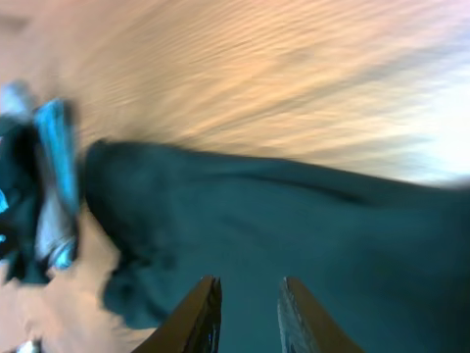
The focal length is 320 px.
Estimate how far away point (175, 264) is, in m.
0.289
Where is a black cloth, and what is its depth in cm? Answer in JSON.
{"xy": [248, 220], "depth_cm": 22.9}
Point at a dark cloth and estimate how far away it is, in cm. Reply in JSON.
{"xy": [15, 177], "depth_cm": 46.9}
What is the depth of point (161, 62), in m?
0.324
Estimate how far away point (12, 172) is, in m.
0.467
